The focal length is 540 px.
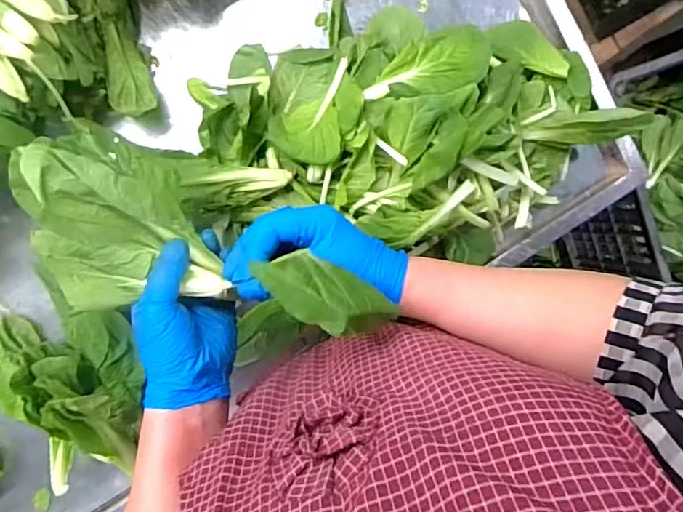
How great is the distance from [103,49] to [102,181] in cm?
20.8

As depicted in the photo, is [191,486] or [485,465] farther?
[191,486]

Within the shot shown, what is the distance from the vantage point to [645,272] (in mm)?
942

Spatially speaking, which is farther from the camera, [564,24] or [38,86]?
[564,24]

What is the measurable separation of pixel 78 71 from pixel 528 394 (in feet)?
1.517

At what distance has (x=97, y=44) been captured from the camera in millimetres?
512

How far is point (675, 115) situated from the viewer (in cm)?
101.0

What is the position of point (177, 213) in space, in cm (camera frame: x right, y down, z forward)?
(-13.1, -3.4, 42.8)

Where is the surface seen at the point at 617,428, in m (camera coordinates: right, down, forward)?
(0.133, 0.083, 0.260)

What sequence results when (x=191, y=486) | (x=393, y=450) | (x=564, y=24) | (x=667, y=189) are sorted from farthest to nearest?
(x=667, y=189) → (x=564, y=24) → (x=191, y=486) → (x=393, y=450)

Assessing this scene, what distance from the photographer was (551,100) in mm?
586

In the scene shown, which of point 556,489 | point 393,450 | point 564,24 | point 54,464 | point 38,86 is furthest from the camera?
point 564,24

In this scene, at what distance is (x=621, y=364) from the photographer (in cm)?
35.6

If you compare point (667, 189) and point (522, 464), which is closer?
point (522, 464)

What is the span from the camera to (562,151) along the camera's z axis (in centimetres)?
60.5

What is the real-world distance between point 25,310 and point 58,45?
272mm

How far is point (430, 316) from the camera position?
404 mm

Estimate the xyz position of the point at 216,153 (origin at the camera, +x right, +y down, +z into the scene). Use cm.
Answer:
(-13.0, -10.7, 55.7)

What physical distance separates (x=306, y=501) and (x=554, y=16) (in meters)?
0.560

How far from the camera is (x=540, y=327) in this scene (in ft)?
1.273

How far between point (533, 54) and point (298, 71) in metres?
0.255

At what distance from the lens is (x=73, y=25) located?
0.483 metres

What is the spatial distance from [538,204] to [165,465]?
47.3 cm
